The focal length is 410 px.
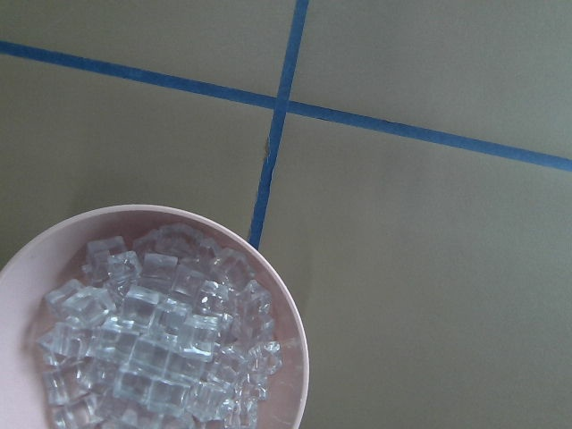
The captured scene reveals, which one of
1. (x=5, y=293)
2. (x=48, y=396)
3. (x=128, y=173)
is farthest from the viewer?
(x=128, y=173)

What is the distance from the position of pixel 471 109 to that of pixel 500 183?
0.223 feet

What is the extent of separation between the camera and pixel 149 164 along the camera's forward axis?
1.117ft

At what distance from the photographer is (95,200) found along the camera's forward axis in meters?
0.339

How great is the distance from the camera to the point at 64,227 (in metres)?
0.242

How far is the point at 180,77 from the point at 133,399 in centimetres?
24.8

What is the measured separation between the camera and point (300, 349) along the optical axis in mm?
254

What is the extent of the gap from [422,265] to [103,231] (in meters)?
0.252

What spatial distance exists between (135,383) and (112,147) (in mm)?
184

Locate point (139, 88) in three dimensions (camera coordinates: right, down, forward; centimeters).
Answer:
(-12.1, -10.3, 33.9)

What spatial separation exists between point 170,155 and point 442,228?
23.7cm

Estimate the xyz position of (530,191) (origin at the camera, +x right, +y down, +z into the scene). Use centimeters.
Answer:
(20.9, -1.8, 35.4)

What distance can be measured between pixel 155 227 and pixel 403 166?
0.206 m

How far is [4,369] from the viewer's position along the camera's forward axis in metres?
0.265

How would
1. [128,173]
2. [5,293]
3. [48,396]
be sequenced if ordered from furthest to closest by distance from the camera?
[128,173] → [48,396] → [5,293]

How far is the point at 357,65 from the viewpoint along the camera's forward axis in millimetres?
346

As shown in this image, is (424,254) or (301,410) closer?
(301,410)

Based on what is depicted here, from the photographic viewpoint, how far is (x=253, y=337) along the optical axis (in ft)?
1.004

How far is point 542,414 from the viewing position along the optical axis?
14.15 inches

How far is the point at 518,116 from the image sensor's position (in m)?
0.352

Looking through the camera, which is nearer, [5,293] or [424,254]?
[5,293]

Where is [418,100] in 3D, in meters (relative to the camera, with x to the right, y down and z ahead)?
(0.111, -0.095, 0.349)

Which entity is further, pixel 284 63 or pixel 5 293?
pixel 284 63
